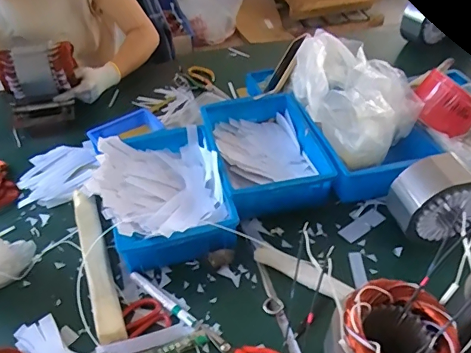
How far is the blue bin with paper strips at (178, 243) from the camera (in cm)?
82.8
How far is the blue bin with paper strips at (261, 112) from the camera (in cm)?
89.8
